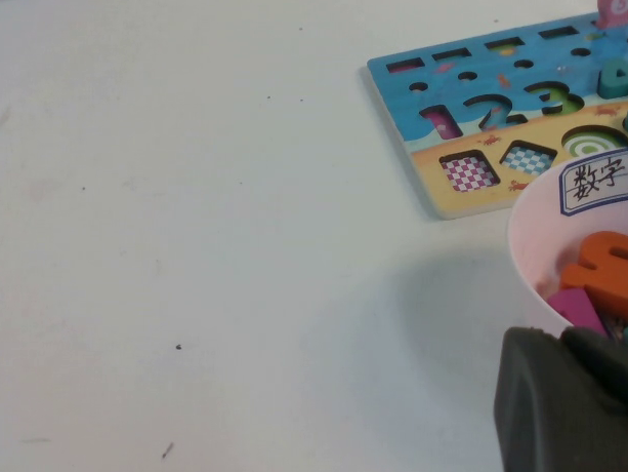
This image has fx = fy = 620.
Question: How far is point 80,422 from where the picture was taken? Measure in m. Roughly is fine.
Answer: Point 80,422 has a depth from the camera of 0.28 m.

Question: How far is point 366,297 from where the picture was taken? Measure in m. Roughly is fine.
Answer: Point 366,297 has a depth from the camera of 0.32 m.

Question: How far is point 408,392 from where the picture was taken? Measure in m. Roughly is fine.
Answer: Point 408,392 has a depth from the camera of 0.27 m.

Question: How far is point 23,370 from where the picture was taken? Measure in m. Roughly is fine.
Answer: Point 23,370 has a depth from the camera of 0.31 m.

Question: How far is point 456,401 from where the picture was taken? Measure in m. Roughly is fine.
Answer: Point 456,401 has a depth from the camera of 0.27 m.

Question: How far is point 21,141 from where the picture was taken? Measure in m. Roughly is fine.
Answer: Point 21,141 has a depth from the camera of 0.46 m.

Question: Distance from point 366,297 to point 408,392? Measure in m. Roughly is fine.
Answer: Taking depth into account, point 408,392 and point 366,297 are 0.06 m apart.

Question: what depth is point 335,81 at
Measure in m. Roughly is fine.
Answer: Point 335,81 sits 0.47 m from the camera.

